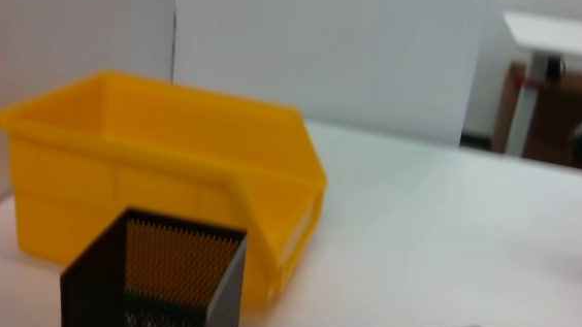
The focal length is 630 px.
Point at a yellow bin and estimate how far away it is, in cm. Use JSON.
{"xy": [163, 163], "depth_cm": 40.9}
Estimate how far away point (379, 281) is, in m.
0.51
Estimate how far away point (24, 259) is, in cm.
48.5
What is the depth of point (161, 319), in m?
0.29
